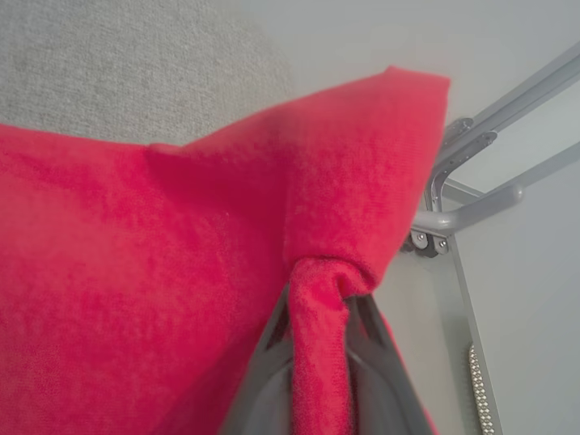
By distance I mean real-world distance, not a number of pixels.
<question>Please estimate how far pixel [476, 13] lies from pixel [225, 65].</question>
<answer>approx. 48 centimeters</answer>
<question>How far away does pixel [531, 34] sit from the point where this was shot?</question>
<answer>approx. 60 centimeters</answer>
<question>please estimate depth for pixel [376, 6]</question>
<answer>approx. 56 centimeters</answer>
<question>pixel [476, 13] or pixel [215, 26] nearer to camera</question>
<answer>pixel [215, 26]</answer>
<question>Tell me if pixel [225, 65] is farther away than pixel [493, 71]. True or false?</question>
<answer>false</answer>
